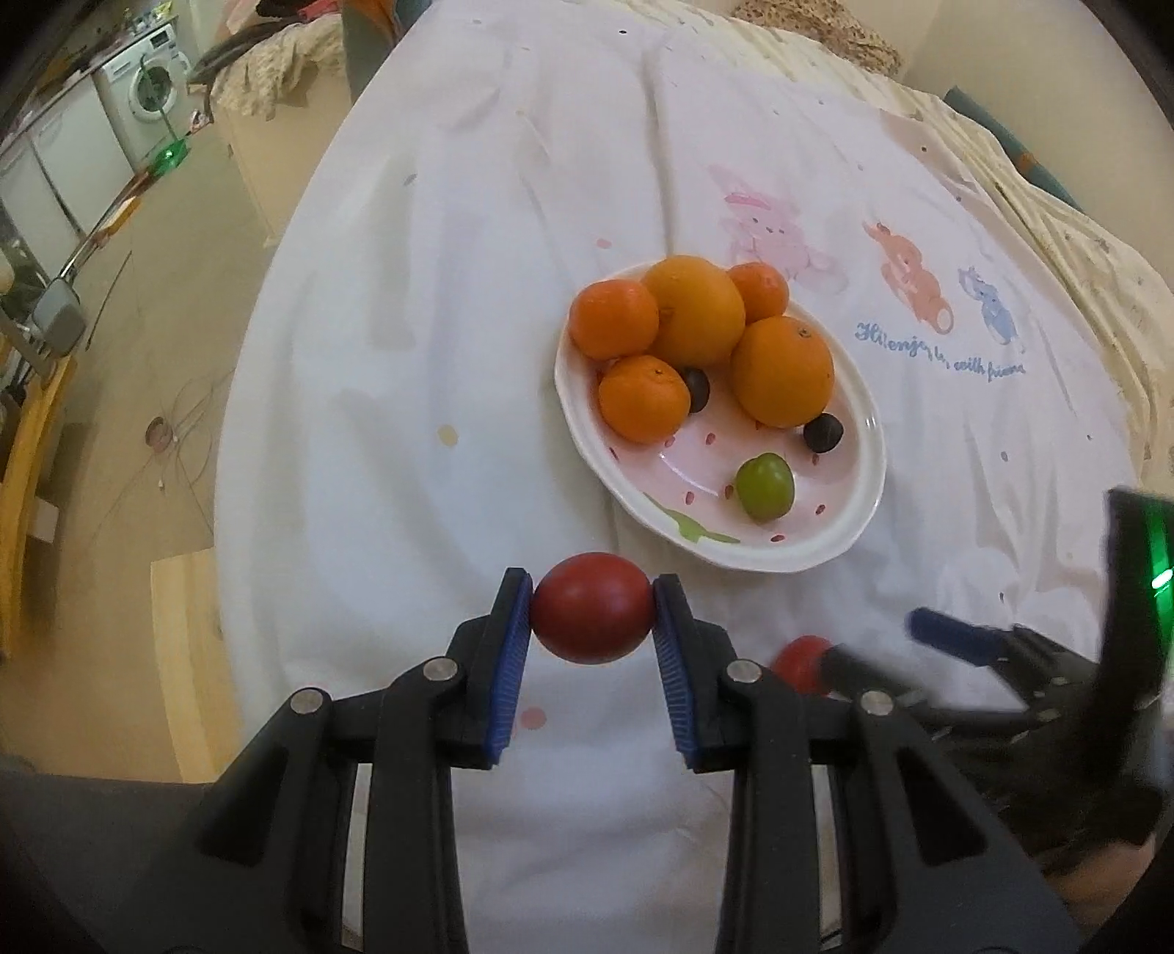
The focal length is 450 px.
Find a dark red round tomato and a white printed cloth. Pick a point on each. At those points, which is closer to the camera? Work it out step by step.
Dark red round tomato: at (591, 607), depth ~ 10.0 cm
White printed cloth: at (412, 309), depth ~ 19.8 cm
Comparison: 10.0 < 19.8
Closer: dark red round tomato
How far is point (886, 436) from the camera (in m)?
0.254
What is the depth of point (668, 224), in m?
0.294
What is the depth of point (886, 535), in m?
0.229
